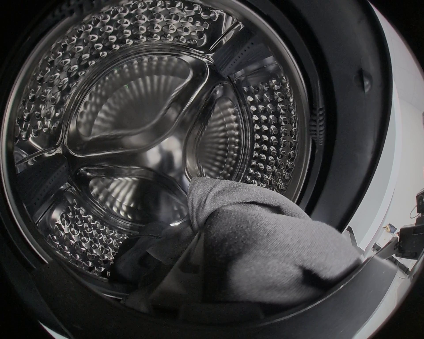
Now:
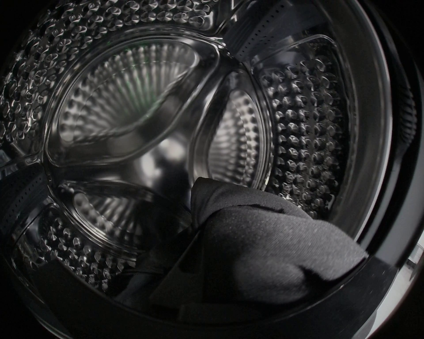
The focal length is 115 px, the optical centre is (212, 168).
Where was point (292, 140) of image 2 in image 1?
[264, 138]
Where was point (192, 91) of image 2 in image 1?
[187, 99]
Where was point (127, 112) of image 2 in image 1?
[137, 114]
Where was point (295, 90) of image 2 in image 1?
[267, 100]
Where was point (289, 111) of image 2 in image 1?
[262, 116]
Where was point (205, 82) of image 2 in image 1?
[197, 92]
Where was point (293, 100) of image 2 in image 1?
[265, 107]
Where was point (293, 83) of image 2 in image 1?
[265, 94]
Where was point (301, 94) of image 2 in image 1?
[271, 103]
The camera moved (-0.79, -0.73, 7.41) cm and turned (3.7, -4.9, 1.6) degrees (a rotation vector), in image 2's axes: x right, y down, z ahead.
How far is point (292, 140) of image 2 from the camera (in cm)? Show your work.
In image 1: (264, 138)
Lens distortion: too large to triangulate
Estimated depth ≈ 21.9 cm
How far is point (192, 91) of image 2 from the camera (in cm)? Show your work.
In image 1: (187, 99)
Lens distortion: too large to triangulate
Estimated depth ≈ 16.4 cm
